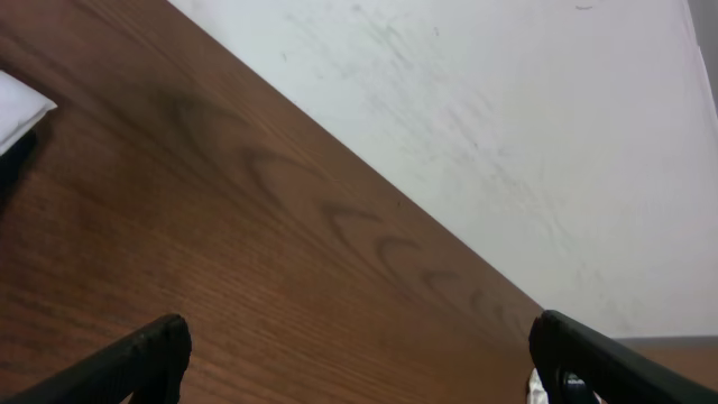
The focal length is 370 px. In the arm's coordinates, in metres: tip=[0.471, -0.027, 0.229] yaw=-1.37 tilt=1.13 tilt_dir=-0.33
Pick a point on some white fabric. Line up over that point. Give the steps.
White fabric: at (26, 106)
Going straight down, the gripper lands at: (99, 353)
Gap right in the picture ≈ -0.084 m
Gap up in the picture ≈ 0.124 m
Picture right, in the arm's axes = (cos(yaw), sin(yaw)) = (cos(-1.37), sin(-1.37)) = (0.199, -0.980)
Picture up, in the arm's axes = (-sin(yaw), cos(yaw)) = (0.980, 0.199)
Move = gap right × picture right + gap up × picture up = -0.084 × (0.199, -0.980) + 0.124 × (0.980, 0.199) = (0.105, 0.107) m
Target = tip + move = (0.471, -0.027) + (0.105, 0.107) = (0.576, 0.080) m
Length of the move = √(0.105² + 0.107²) = 0.150 m
Already lined up (within 0.02 m)? 0.150 ≥ 0.02, so no
